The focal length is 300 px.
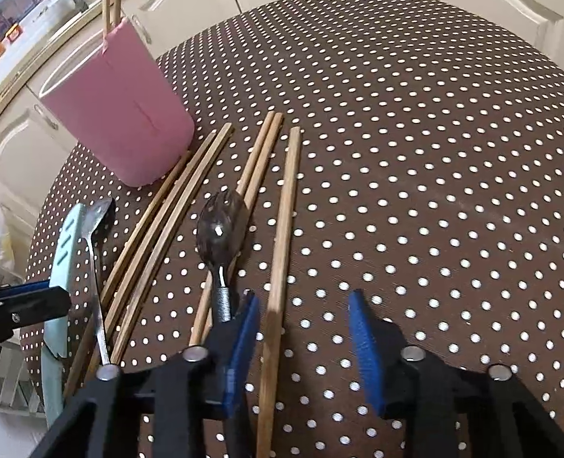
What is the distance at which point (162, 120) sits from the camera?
184mm

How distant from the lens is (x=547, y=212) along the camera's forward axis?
119 millimetres

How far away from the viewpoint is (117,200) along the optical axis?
0.713 feet

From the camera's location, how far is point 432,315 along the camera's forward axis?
120 millimetres

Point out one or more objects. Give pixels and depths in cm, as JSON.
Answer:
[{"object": "round table", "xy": [447, 167], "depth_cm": 15.0}, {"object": "black spoon", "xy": [221, 225], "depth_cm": 16.2}]

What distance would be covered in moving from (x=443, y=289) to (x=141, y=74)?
21.1 centimetres

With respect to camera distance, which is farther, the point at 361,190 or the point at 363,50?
the point at 363,50

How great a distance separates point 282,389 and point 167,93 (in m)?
0.194

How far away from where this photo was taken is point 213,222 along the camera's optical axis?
164 millimetres

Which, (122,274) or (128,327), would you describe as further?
(122,274)

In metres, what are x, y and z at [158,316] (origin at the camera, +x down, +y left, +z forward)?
(0.052, 0.074, 0.160)

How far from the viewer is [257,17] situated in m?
0.310

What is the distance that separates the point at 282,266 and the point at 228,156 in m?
0.094

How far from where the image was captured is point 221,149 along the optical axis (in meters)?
0.204

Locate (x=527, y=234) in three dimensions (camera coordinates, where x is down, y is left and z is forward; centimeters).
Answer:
(0.3, -13.0, 11.9)

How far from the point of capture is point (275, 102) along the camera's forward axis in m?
0.212

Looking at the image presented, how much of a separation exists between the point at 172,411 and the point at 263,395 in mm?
73

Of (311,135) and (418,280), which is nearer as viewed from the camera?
(418,280)
